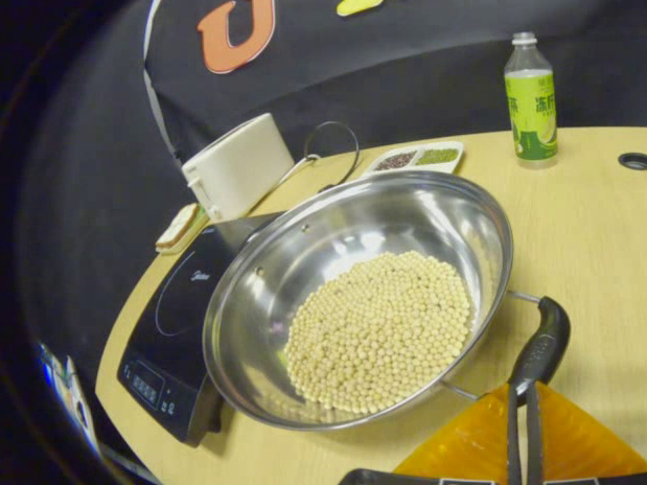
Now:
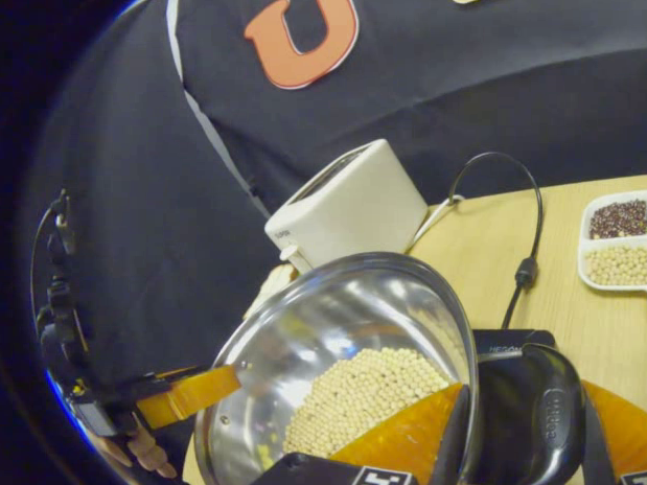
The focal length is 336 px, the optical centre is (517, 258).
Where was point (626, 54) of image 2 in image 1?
[445, 51]
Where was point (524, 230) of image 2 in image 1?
[342, 173]
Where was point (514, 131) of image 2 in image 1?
[362, 109]
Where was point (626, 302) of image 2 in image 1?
hidden
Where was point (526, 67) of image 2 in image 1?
[374, 62]
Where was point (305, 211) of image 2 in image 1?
[213, 154]
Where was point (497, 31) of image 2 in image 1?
[359, 36]
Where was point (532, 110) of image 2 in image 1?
[375, 93]
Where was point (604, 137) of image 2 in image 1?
[425, 113]
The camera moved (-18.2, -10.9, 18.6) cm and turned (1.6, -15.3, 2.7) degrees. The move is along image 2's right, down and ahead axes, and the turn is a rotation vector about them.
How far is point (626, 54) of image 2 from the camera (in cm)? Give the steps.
In image 1: (445, 51)
Lens distortion: too large to triangulate
Depth: about 40.9 cm
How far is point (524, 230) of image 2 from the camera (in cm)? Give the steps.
In image 1: (342, 173)
Lens distortion: too large to triangulate
Depth: about 42.5 cm
